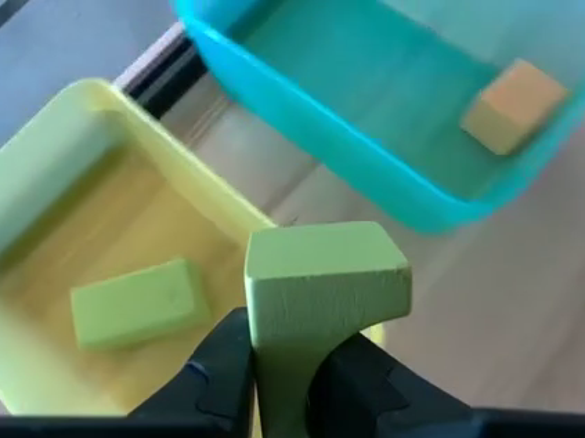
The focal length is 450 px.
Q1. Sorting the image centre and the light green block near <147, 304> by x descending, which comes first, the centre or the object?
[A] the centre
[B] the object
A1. A

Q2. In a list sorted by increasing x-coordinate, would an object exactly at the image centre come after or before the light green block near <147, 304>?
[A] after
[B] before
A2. A

